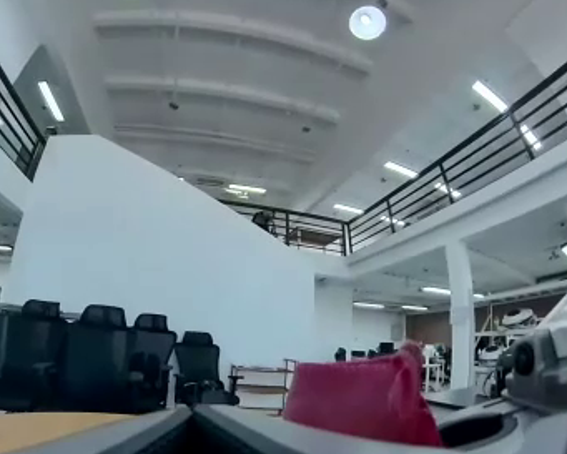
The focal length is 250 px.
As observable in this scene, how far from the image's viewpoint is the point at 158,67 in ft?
16.954

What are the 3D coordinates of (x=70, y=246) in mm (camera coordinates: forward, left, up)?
(2341, 2559, -130)

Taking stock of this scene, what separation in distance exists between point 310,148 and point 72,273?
7.628 meters

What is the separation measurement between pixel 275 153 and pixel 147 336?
7431 mm

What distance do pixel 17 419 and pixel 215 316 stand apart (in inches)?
103.70

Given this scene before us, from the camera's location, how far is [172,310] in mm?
2593

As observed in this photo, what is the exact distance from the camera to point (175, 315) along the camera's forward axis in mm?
2589

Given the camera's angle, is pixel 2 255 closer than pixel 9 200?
No

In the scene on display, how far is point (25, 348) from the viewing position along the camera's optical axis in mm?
1103

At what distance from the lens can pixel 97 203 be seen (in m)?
2.705

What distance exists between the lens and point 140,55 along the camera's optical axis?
475.3 centimetres

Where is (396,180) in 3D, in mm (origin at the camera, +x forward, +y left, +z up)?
(8574, -3671, 1550)

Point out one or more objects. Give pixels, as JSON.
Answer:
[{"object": "cloth", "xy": [361, 398]}]

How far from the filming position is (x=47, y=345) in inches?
47.33

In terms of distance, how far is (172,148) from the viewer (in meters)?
7.508

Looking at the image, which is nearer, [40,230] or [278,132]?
[40,230]

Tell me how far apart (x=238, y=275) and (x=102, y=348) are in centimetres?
203.6

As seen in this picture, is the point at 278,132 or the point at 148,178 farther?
the point at 278,132
